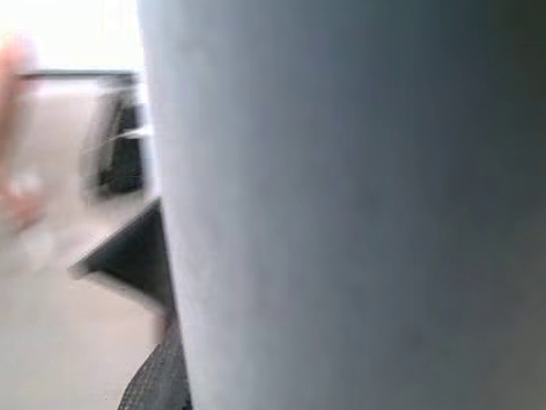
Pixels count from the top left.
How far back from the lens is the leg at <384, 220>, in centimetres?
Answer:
4 cm
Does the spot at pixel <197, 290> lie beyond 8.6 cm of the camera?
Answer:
no
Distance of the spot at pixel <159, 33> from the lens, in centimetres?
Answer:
5 cm
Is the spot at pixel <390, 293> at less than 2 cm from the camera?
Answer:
no
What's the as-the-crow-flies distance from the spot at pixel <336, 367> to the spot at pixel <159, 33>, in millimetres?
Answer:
41 mm
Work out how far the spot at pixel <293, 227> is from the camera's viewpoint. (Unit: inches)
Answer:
2 in
